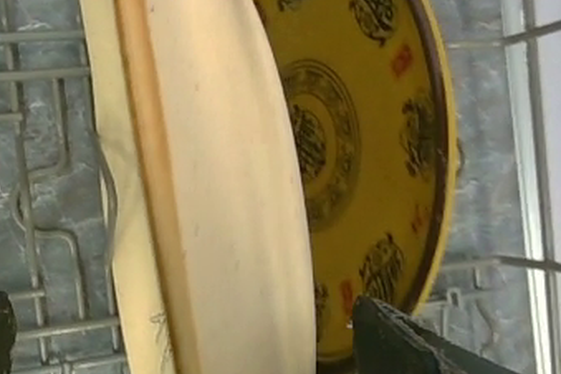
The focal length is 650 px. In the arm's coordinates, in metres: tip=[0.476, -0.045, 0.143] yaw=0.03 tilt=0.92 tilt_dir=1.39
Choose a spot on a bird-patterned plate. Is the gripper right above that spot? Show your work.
Bird-patterned plate: at (343, 4)
Going straight down, the gripper lands at: (105, 282)
Error right in the image ~ 0.054 m
Error up in the image ~ 0.084 m
Image right, in the arm's axes = (cos(yaw), sin(yaw)) = (cos(0.03), sin(0.03)) = (1.000, 0.030)
Image up, in the arm's axes = (-sin(yaw), cos(yaw)) = (-0.030, 1.000)
Move = error right * image right + error up * image up = 0.054 * (1.000, 0.030) + 0.084 * (-0.030, 1.000) = (0.051, 0.086) m
Goal = tip + move = (0.476, -0.045) + (0.051, 0.086) = (0.527, 0.041) m
Length of the move = sqrt(0.051**2 + 0.086**2) = 0.100 m
Lined up (within 0.02 m)? 0.100 >= 0.02, so no
